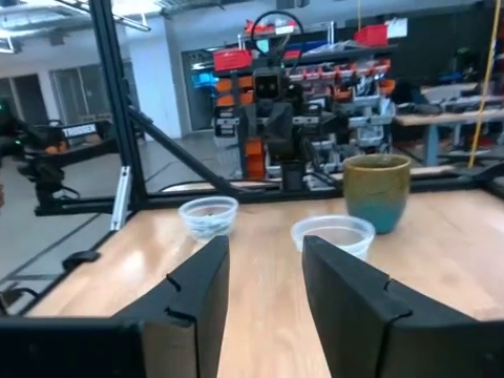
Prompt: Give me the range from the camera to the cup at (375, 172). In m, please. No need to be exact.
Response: 0.49 metres

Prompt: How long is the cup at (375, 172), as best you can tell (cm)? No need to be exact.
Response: 13 centimetres

